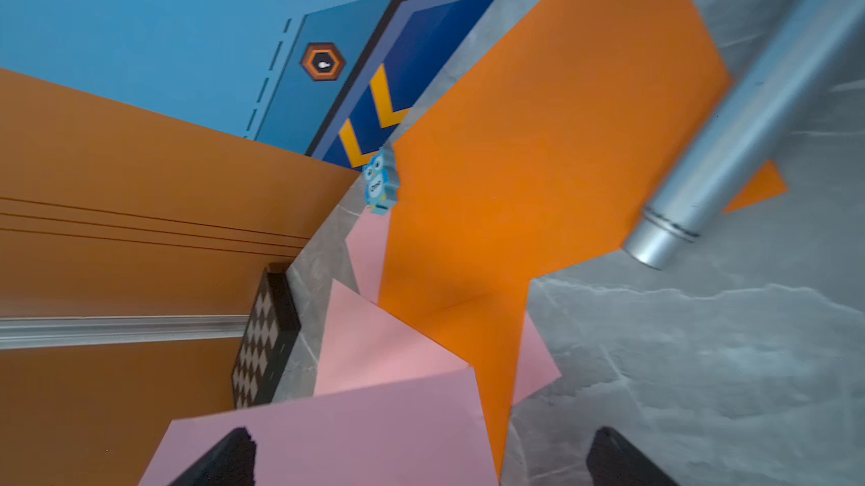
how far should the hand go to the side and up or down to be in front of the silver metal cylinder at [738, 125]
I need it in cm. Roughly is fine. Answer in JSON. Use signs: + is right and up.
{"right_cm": 15, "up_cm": 6}
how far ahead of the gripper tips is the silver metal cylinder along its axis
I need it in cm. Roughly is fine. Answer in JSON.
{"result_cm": 11}
